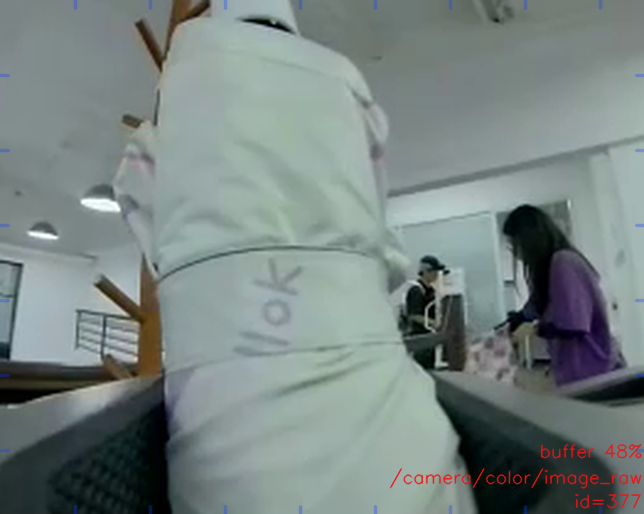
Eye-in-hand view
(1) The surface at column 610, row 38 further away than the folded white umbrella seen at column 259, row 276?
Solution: Yes.
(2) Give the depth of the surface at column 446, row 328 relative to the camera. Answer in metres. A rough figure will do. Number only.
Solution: 2.7
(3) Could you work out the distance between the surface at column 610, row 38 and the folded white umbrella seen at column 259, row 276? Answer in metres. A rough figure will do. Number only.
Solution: 3.4
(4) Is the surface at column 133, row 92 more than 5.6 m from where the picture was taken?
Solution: No.
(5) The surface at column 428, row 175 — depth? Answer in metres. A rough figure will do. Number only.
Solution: 2.9
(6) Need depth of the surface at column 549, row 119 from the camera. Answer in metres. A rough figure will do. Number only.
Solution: 2.4
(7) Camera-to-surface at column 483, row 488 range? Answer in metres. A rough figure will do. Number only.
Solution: 0.1
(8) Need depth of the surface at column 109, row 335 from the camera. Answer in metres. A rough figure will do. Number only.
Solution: 5.9
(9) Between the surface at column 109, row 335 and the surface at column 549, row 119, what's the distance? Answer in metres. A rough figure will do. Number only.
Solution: 6.8
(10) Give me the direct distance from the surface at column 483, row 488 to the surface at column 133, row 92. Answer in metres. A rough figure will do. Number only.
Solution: 4.3
